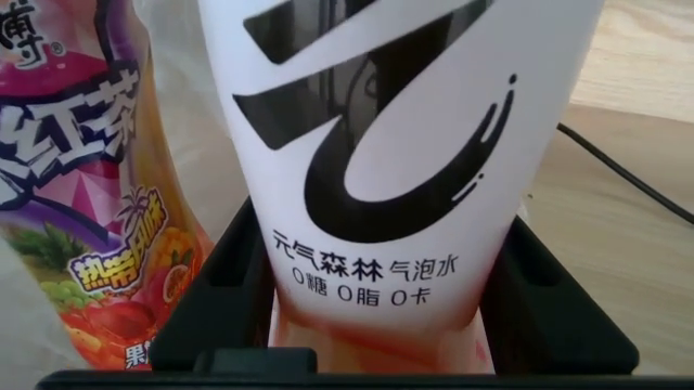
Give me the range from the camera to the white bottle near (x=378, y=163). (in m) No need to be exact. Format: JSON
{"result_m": 0.06}
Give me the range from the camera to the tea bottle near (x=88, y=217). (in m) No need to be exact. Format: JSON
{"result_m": 0.10}
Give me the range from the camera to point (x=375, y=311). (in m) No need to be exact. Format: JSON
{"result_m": 0.08}
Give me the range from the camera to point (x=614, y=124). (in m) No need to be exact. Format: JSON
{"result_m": 0.32}
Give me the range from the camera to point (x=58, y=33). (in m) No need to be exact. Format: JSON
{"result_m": 0.07}
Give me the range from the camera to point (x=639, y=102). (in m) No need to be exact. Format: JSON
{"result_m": 0.33}
